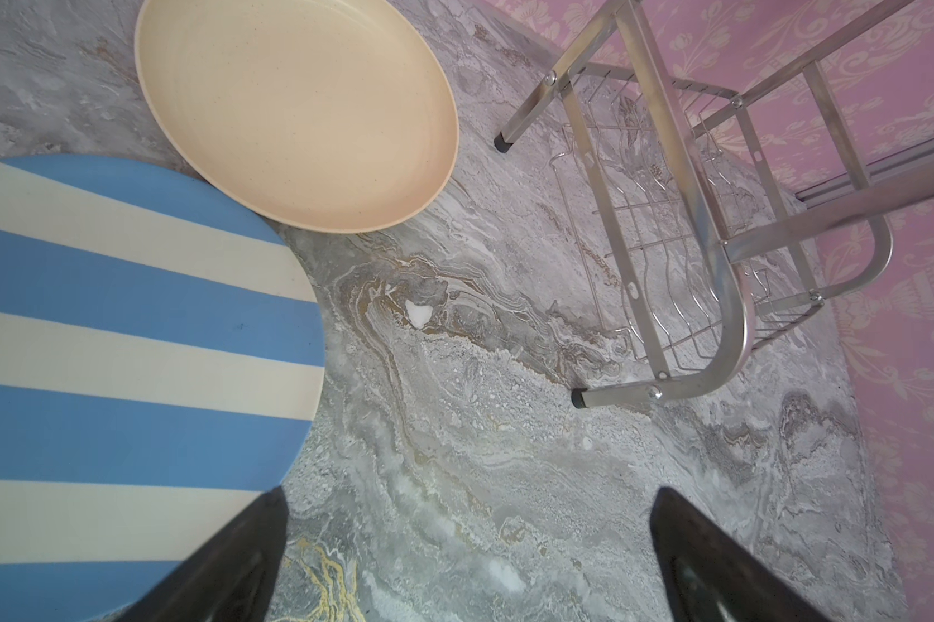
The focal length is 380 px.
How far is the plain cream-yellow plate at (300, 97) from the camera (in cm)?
24.3
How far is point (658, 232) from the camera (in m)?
0.447
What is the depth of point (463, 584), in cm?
24.4
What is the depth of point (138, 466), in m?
0.181
